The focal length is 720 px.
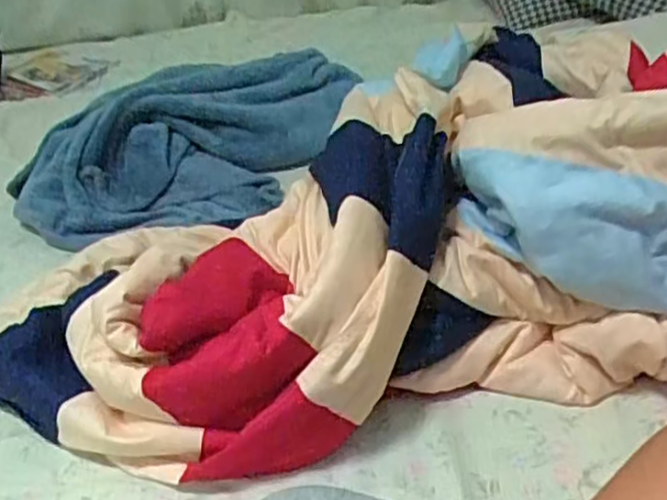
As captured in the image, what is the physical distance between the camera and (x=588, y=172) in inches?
23.36

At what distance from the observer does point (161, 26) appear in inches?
67.66

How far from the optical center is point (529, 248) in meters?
0.621

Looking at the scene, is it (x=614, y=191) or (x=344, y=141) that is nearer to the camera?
(x=614, y=191)

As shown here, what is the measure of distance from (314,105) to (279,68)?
0.077 meters

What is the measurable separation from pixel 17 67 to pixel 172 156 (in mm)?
758

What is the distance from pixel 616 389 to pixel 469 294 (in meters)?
0.163

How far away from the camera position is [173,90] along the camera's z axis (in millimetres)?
1065

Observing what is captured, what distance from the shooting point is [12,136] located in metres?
1.266

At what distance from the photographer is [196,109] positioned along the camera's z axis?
3.447 feet

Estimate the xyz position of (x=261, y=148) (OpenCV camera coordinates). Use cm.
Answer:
(-10.4, -14.8, 104.9)

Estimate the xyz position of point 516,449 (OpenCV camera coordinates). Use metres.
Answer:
(0.163, 0.177, 0.646)

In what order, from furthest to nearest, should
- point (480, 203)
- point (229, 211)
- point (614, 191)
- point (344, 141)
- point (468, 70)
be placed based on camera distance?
point (229, 211) > point (468, 70) > point (344, 141) > point (480, 203) > point (614, 191)

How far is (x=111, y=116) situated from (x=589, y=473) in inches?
30.25

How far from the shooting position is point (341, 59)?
1.450 metres

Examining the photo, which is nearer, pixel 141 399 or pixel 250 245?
pixel 141 399

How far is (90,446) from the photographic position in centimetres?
65.3

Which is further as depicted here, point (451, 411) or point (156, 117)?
point (156, 117)

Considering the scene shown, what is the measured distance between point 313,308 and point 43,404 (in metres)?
0.290

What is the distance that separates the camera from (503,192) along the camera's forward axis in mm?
627

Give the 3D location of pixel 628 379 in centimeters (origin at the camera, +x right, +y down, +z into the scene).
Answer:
(27.3, 12.0, 67.3)

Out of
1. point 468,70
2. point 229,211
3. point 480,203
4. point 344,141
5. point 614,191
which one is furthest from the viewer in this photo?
point 229,211

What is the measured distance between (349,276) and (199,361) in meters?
0.140
